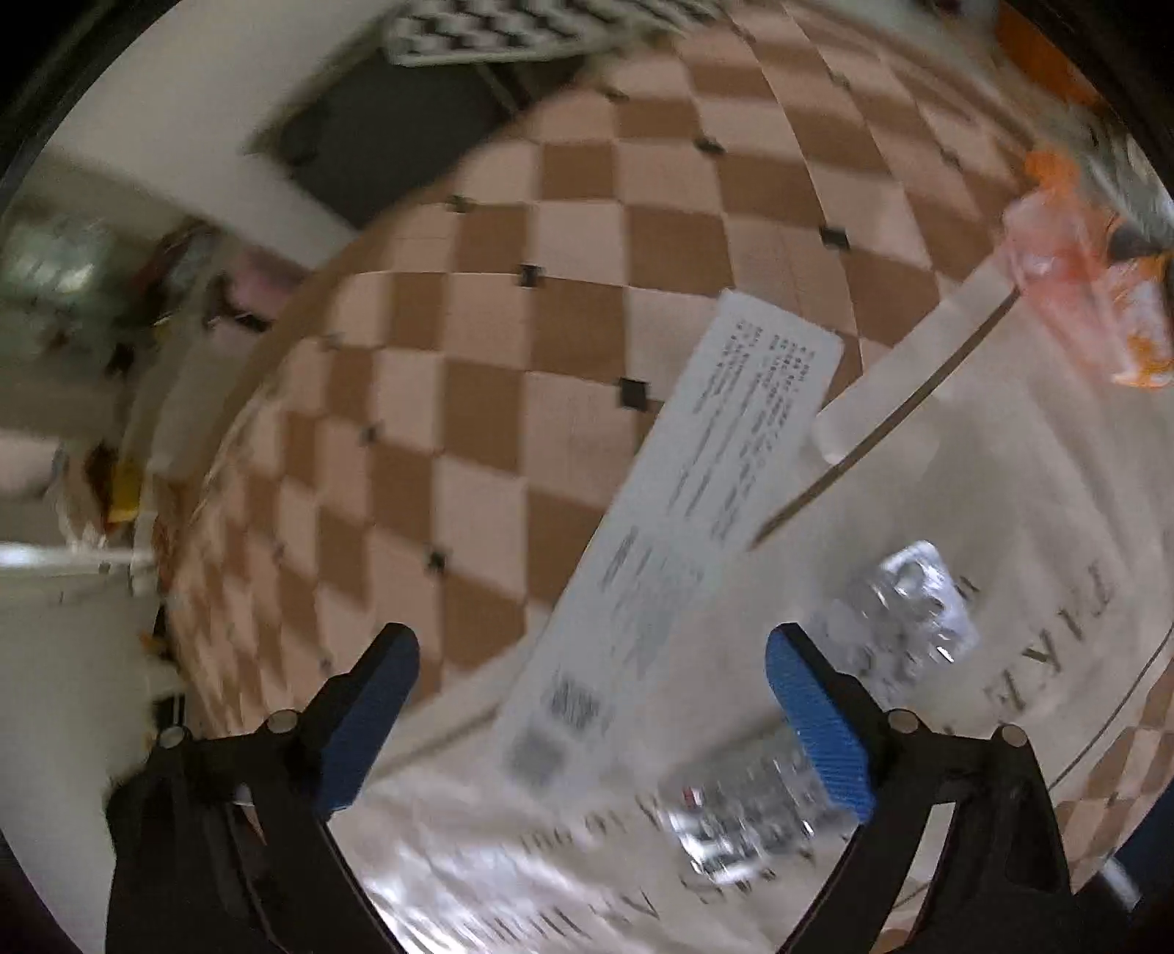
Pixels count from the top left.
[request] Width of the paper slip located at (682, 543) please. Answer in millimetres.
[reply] about 53 millimetres
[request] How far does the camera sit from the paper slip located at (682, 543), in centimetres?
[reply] about 17.1 centimetres
